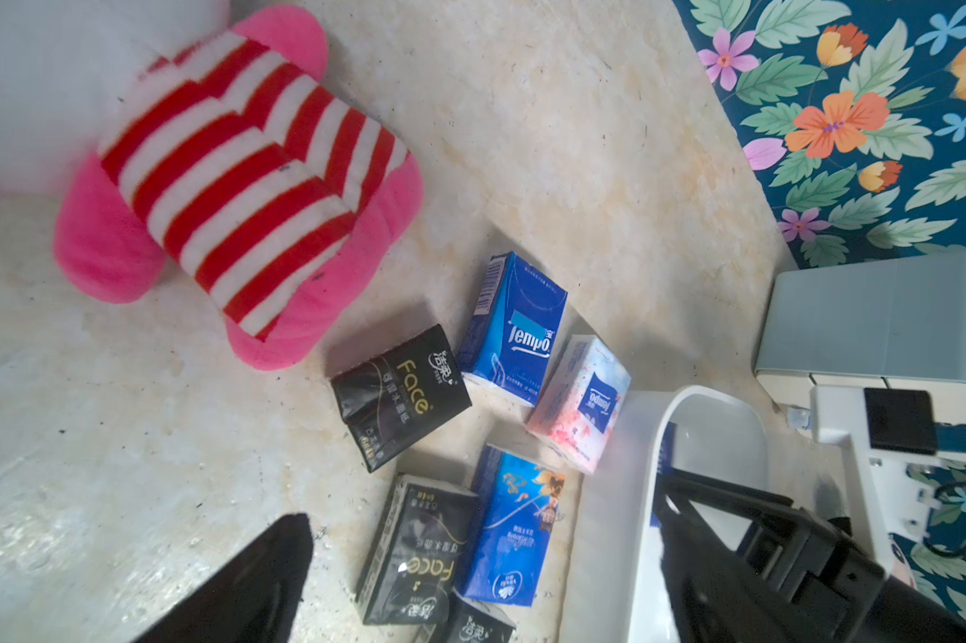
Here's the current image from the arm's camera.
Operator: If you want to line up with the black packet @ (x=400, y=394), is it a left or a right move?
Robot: left
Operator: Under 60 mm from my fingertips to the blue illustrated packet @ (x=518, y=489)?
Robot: no
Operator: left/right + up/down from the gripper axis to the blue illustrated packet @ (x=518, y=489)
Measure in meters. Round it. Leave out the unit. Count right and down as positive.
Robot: 0.01, 0.09
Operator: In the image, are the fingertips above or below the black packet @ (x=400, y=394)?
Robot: below
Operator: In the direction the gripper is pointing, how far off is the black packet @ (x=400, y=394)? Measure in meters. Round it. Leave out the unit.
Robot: 0.09
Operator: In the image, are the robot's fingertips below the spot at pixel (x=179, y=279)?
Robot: yes
